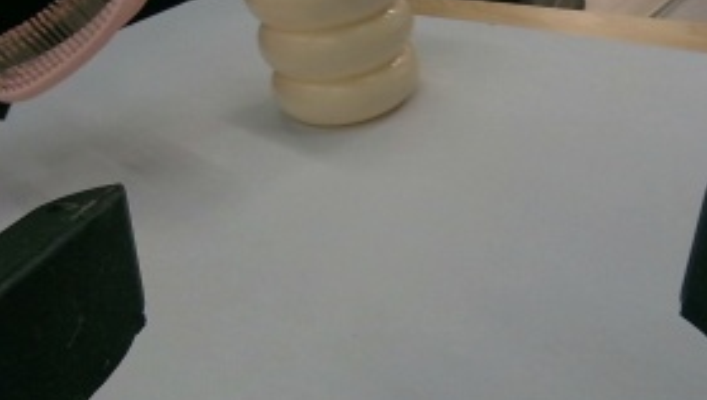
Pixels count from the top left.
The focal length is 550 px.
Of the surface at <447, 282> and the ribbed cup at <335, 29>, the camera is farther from the ribbed cup at <335, 29>.
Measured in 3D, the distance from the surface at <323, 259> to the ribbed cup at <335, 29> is 14.3 cm.
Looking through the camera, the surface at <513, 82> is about 37.2 cm away.
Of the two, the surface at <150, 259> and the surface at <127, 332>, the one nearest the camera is the surface at <127, 332>.
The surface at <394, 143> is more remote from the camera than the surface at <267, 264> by 6.9 cm.
